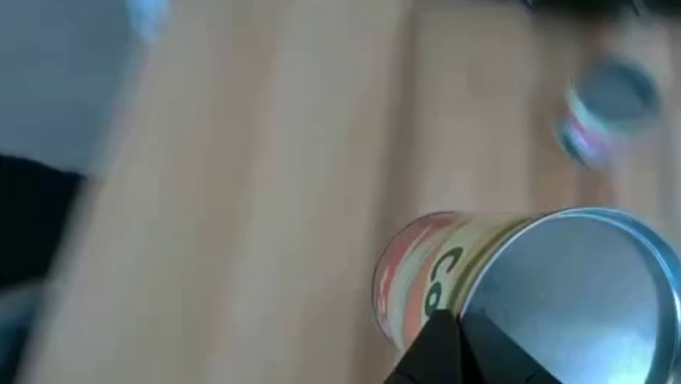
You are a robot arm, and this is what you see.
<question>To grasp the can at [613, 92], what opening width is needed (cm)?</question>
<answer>Around 5.7 cm.</answer>
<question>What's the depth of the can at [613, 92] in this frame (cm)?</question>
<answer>Around 36.2 cm.</answer>
